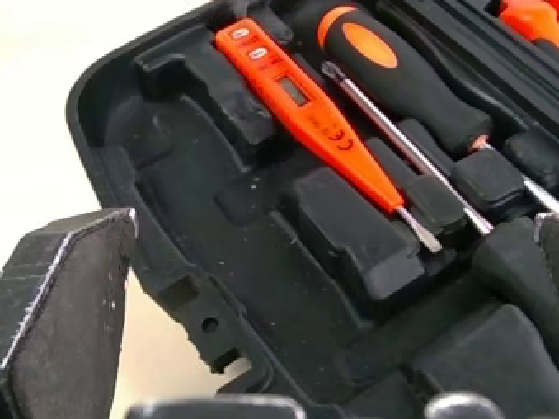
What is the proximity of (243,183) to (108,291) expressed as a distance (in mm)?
151

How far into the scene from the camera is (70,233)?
79mm

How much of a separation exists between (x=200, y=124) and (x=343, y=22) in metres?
0.068

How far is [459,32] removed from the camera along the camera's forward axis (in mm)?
245

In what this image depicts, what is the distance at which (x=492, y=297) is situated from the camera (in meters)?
0.194

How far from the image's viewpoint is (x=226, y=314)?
0.182m

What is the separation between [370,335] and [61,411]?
0.458 feet

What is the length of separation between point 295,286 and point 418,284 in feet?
0.128

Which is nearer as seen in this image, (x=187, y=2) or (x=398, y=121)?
(x=398, y=121)

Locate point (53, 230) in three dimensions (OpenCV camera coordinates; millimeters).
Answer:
(-28, 2, 81)

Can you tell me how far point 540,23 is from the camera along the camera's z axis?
243 mm

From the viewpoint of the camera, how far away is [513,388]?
0.169 metres

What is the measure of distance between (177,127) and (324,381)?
0.117 meters

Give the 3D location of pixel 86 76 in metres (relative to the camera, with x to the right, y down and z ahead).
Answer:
(-0.070, -0.049, 0.242)

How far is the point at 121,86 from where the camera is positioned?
0.831ft

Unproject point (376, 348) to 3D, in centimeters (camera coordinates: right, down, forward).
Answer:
(2.9, 4.1, 19.4)

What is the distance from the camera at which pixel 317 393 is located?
186mm

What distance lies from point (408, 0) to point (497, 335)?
141 mm

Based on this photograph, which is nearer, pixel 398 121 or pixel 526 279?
pixel 526 279

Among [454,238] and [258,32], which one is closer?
[454,238]

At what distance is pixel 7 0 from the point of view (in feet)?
1.064

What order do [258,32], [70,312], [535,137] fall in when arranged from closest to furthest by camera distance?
[70,312] < [535,137] < [258,32]

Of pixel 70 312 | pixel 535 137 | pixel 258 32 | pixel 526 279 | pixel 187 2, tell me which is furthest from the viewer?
pixel 187 2
